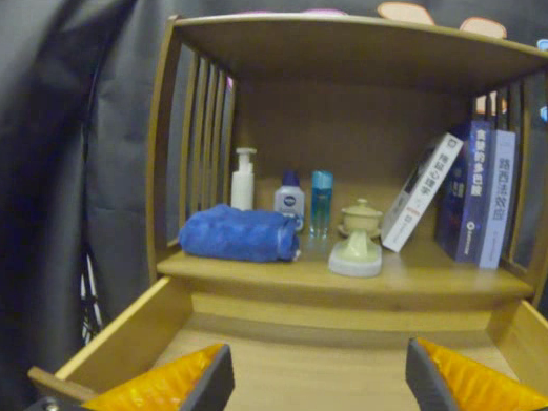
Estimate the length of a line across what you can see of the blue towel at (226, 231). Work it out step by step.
Actual span ≈ 16.9 cm
Endpoints: (182, 227), (298, 239)
Span in the image = √((298 − 182)² + (239 − 227)²) = 117 px
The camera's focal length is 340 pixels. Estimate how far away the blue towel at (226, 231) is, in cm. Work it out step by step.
Depth = focal length × actual span / span in the image = 340 × 16.9 / 117 = 49.1 cm
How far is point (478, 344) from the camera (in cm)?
46.9
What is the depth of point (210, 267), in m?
0.439
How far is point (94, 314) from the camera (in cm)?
77.7
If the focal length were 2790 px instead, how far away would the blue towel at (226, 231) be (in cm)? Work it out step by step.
Depth = focal length × actual span / span in the image = 2790 × 16.9 / 117 = 403.0 cm
